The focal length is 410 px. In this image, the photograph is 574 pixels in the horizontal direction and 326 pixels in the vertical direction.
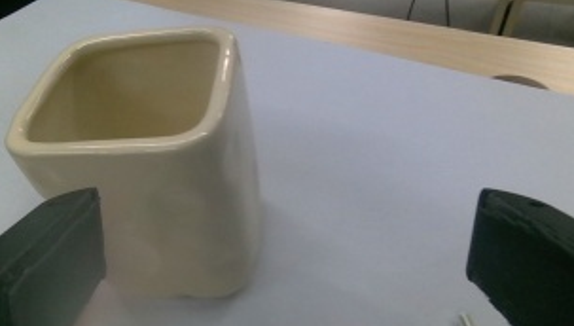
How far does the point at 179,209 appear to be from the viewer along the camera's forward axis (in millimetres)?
144

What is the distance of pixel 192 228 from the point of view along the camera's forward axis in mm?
152

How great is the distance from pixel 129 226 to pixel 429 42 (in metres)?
0.343

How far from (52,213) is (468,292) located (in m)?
0.188

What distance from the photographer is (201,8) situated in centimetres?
49.5

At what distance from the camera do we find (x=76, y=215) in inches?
3.02

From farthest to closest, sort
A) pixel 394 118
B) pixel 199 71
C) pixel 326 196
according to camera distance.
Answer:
1. pixel 394 118
2. pixel 326 196
3. pixel 199 71

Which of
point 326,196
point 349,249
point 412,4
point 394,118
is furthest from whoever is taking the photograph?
point 412,4

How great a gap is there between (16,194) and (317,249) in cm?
20.7

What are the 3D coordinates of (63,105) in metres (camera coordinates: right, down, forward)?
(-0.095, -0.025, 0.167)

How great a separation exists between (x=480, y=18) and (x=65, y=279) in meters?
1.656

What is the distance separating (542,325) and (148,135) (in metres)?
0.185

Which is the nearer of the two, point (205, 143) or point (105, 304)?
point (205, 143)

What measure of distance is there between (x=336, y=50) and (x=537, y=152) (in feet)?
0.566

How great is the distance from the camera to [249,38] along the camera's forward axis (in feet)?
1.274

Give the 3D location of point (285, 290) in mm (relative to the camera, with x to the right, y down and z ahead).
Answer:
(-1, 64, 205)

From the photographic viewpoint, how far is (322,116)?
30.1 centimetres

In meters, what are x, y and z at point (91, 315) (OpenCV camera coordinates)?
(-0.100, 0.078, 0.199)

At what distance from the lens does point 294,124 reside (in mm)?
296

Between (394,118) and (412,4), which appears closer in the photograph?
(394,118)

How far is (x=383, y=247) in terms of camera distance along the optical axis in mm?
221

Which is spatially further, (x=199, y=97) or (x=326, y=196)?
(x=326, y=196)

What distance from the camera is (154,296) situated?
0.639 ft
